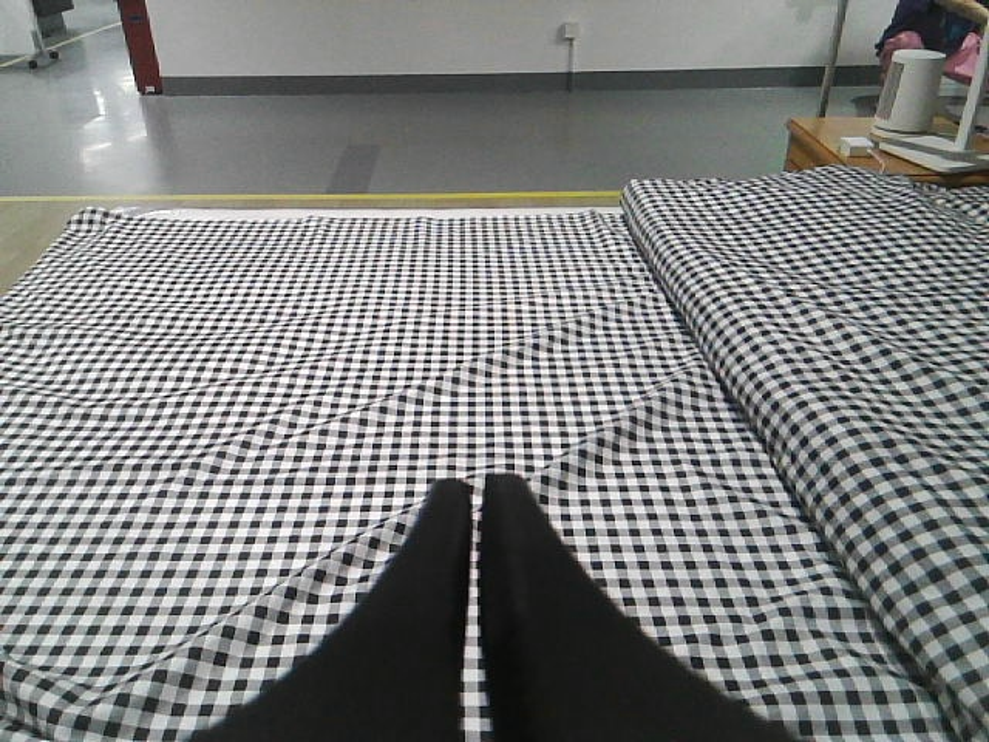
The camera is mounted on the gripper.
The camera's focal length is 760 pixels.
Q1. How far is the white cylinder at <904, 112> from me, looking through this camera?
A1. 183.1 cm

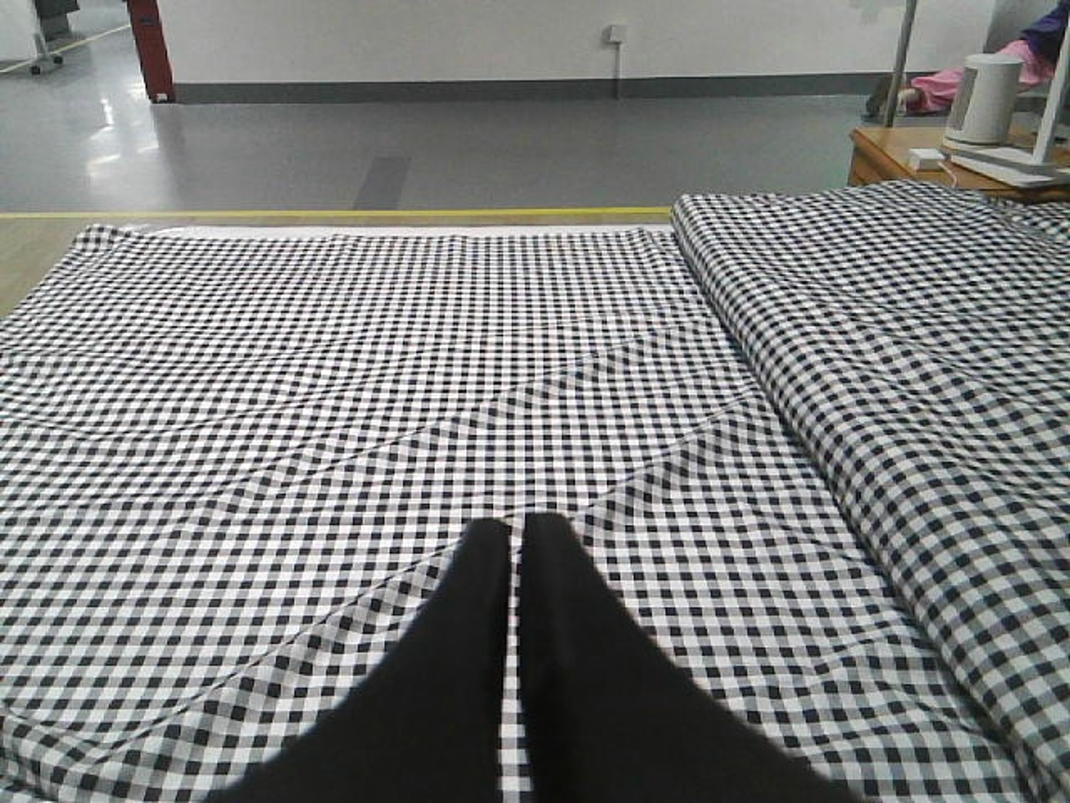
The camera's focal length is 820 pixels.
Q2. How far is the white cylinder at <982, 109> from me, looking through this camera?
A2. 181.4 cm

